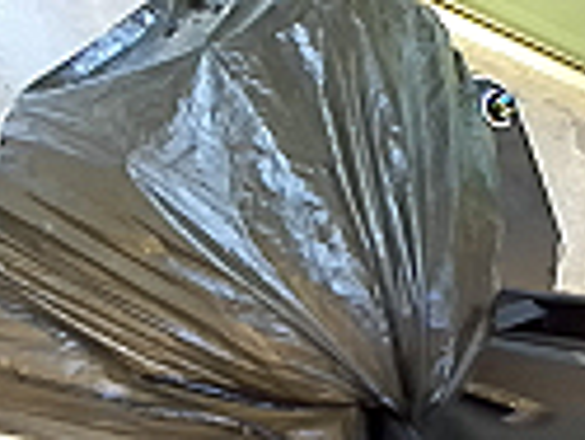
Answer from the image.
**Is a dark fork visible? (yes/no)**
no

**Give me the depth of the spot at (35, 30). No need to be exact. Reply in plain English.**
The camera is 68 centimeters from the spot at (35, 30).

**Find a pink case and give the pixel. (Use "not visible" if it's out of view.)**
not visible

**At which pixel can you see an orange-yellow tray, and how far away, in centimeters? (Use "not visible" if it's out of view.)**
not visible

